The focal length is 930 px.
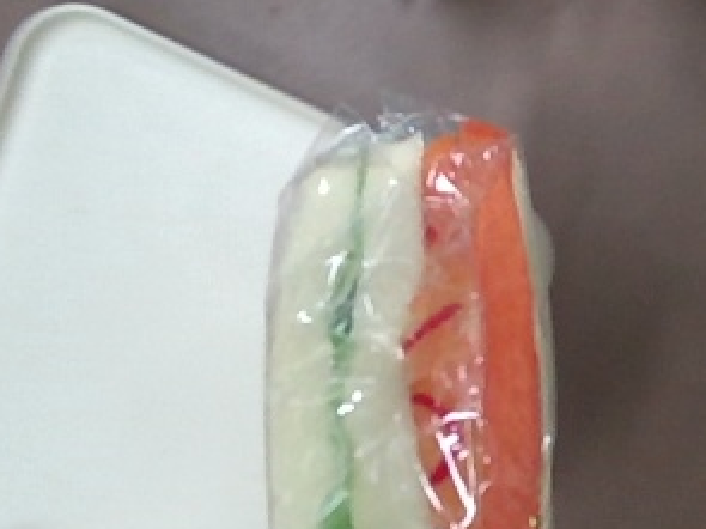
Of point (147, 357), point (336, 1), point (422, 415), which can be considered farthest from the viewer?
point (147, 357)

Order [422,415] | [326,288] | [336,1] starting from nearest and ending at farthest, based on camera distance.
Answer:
1. [422,415]
2. [326,288]
3. [336,1]

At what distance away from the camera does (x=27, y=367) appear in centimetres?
47.5

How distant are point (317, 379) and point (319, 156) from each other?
0.051 metres

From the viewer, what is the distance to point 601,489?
0.458 meters

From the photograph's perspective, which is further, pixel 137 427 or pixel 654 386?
pixel 137 427

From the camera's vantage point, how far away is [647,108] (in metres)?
0.427

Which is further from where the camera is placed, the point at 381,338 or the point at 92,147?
the point at 92,147

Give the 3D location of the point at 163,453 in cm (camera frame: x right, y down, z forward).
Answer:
(-9.4, 9.6, 47.6)

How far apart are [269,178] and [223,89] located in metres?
0.045

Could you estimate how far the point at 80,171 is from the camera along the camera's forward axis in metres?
0.458

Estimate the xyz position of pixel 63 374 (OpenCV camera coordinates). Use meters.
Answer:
(-0.141, 0.055, 0.474)

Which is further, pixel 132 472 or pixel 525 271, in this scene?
pixel 132 472

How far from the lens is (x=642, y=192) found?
0.433 metres

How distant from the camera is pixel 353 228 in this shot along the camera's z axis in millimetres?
167

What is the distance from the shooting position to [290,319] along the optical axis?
16.2 cm

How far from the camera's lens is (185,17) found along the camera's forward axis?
444 mm

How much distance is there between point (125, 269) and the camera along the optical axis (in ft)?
1.518

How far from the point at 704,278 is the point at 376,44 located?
0.632ft

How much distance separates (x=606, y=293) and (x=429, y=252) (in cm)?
30.4

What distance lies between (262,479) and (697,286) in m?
0.241

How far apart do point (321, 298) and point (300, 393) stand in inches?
0.71

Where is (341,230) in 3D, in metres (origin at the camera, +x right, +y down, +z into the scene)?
(-0.002, -0.006, 0.168)
